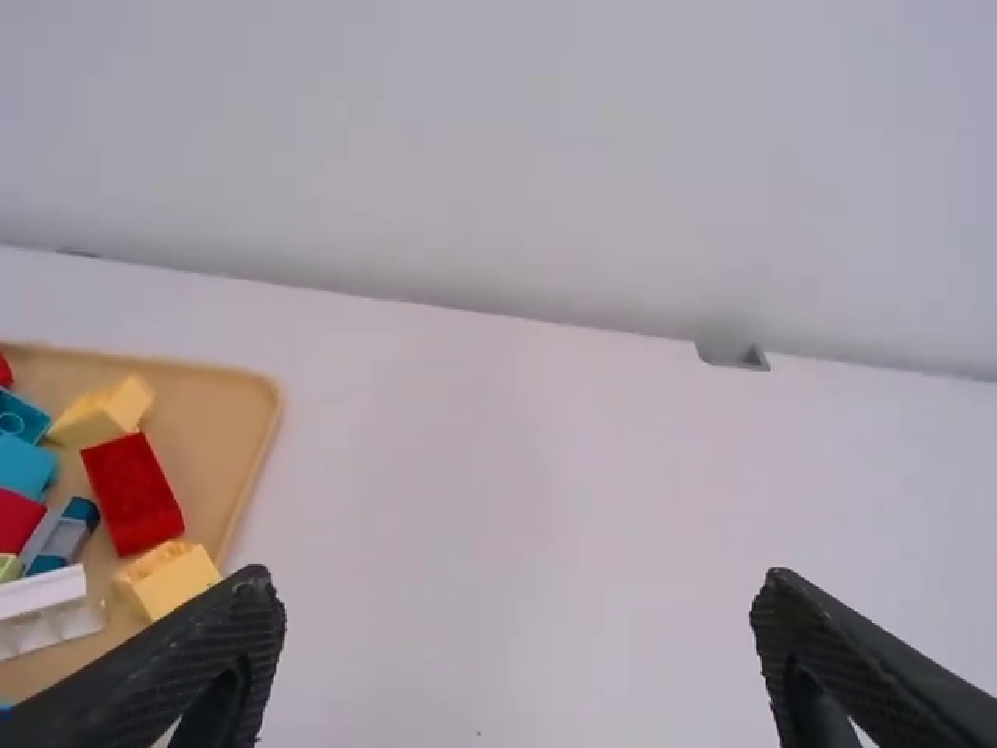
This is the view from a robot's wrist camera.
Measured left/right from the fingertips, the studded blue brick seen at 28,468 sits ten inches left.
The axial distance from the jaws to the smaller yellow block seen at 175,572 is five inches.
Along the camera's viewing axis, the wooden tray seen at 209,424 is fifteen inches out.
